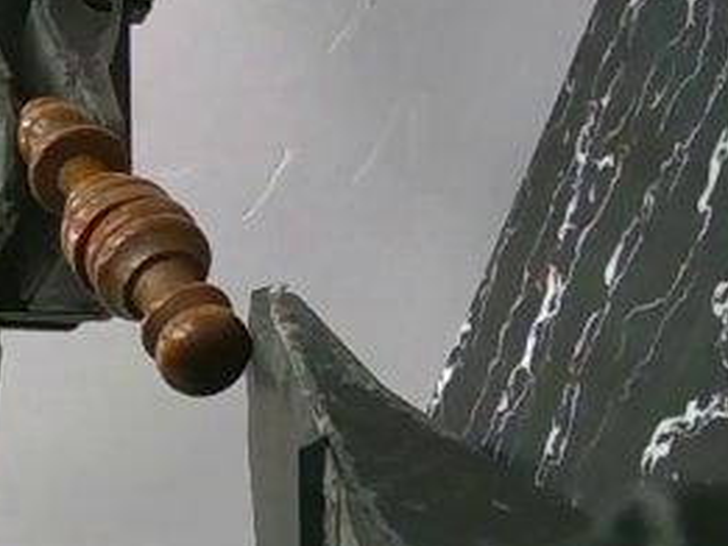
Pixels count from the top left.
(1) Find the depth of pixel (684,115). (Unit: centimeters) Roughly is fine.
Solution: 68 cm.
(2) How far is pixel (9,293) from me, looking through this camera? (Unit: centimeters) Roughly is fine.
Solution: 23 cm.
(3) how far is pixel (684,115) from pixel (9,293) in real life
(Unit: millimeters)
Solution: 511 mm.
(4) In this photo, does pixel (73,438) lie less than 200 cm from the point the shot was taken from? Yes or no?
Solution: Yes.
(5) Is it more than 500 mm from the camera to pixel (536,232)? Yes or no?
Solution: Yes.
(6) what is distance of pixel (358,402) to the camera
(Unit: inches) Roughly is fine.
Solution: 4 in.
